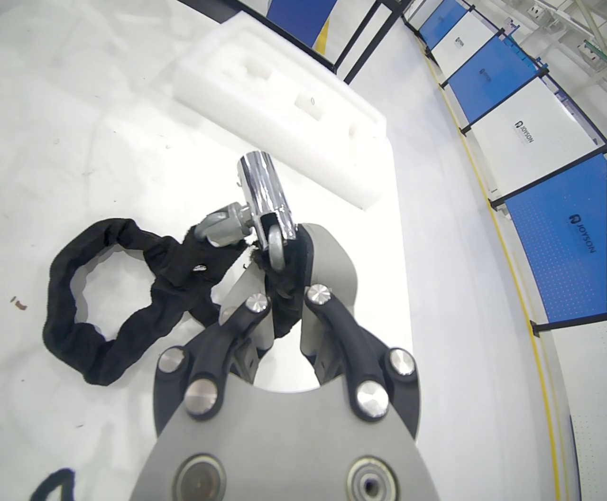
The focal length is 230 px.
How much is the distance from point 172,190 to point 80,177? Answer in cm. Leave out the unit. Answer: 7.4
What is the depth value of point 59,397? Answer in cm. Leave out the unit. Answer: 13.7
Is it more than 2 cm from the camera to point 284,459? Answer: Yes
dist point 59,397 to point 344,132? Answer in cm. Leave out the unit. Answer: 42.3
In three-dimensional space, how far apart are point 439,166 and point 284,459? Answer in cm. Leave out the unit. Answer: 274.1
